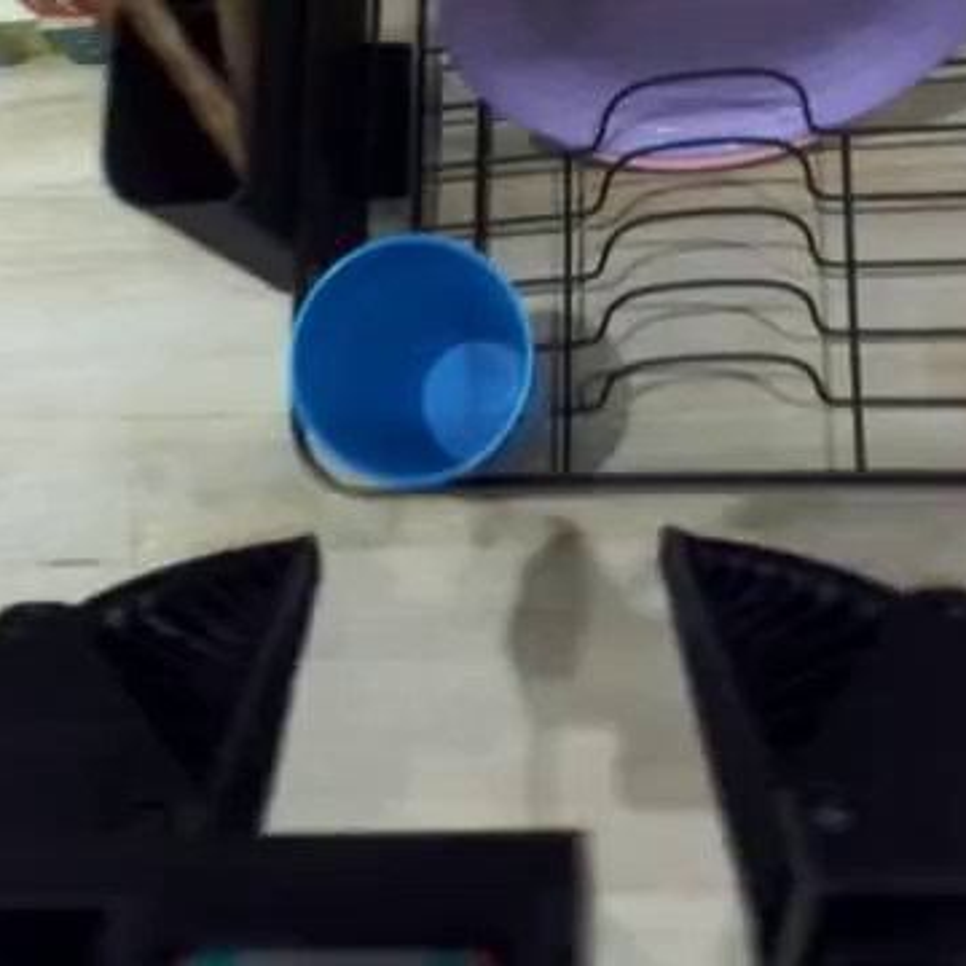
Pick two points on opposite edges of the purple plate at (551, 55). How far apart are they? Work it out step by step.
True span ≈ 16.2 cm
Edge pixels: (468, 83), (916, 83)
Apparent span = 916 − 468 = 448 px
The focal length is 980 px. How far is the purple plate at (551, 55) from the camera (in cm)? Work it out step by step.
Depth = focal length × true span ÷ apparent span = 980 × 16.2 ÷ 448 = 35.4 cm
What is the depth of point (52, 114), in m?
0.478
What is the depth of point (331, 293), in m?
0.309
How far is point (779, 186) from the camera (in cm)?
40.4
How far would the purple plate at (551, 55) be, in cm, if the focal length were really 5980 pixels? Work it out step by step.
Depth = focal length × true span ÷ apparent span = 5980 × 16.2 ÷ 448 = 216.2 cm
